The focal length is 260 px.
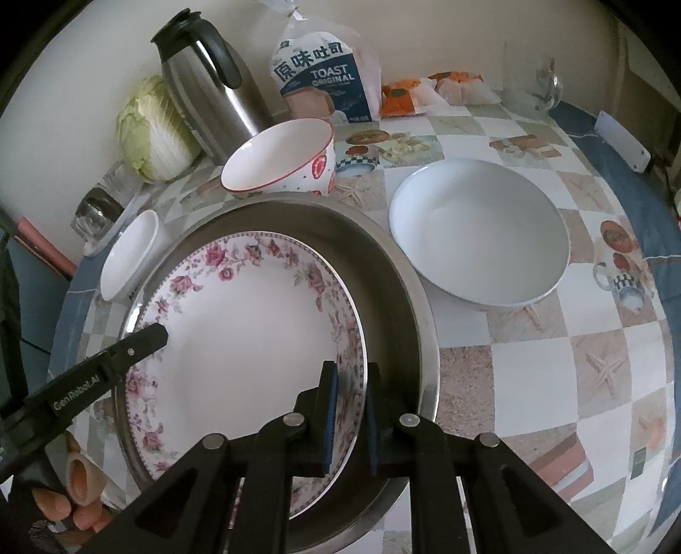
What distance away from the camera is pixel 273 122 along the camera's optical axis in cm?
34.7

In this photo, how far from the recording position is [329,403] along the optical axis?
0.288ft

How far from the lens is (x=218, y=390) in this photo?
15.6cm

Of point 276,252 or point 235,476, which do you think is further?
point 276,252

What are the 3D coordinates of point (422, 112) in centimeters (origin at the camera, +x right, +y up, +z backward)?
(10.3, 24.9, -27.1)

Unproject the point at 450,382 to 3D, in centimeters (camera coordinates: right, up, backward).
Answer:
(6.6, -5.1, -14.9)

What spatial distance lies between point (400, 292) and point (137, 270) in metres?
0.238

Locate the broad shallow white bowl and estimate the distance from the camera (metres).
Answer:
[481,235], 0.159 metres

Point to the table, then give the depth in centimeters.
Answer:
(531, 366), 13.7 centimeters

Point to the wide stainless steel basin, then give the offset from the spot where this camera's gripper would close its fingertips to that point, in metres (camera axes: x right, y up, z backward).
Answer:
(395, 272), offset (0.023, 0.050, 0.006)

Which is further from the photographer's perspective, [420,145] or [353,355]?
[420,145]

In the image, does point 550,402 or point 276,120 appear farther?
point 276,120

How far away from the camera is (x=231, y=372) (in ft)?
0.518

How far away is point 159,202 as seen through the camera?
0.362 metres

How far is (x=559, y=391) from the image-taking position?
123mm

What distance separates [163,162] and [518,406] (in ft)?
1.824

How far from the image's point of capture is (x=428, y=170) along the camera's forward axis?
0.514ft

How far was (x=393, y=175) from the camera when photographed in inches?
9.29

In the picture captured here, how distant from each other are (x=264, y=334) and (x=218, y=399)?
2.26 inches

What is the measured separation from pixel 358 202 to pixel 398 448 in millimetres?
210
